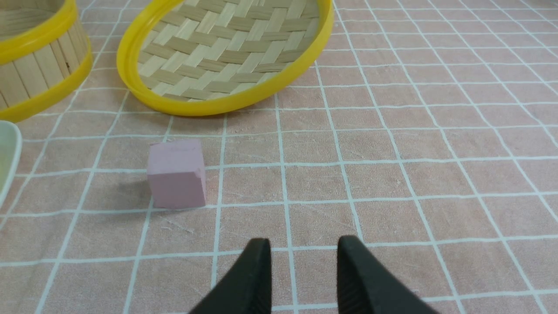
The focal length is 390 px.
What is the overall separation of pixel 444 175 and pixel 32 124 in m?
0.352

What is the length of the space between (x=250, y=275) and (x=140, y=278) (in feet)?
0.566

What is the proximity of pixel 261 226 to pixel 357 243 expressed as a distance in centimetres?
16.4

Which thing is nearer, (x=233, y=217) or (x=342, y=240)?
(x=342, y=240)

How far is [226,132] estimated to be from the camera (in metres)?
0.344

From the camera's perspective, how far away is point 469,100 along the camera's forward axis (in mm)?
387

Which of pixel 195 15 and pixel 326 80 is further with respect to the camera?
pixel 195 15

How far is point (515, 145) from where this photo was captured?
337 mm

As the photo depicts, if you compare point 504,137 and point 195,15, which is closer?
point 504,137

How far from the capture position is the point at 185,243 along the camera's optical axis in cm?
25.8

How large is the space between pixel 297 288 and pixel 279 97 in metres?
0.208

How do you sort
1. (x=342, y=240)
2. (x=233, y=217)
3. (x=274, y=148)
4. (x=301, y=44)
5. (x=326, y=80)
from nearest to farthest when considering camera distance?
(x=342, y=240) → (x=233, y=217) → (x=274, y=148) → (x=301, y=44) → (x=326, y=80)

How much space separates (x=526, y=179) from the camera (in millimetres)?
306

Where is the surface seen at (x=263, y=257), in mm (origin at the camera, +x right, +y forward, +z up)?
(-6, 102, -24)

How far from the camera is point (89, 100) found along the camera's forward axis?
1.243ft

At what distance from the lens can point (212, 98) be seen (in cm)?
36.7

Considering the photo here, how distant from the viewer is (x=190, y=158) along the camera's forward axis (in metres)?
0.268

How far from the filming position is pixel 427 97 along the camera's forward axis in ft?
1.280

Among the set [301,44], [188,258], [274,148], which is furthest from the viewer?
[301,44]

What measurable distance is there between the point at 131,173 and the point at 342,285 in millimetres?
240

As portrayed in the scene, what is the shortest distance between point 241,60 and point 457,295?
0.939 feet

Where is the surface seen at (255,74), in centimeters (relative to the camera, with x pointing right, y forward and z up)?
(-3.0, 37.6, 8.5)

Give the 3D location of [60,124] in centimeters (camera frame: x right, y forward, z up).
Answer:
(-20.0, 35.0, 3.4)
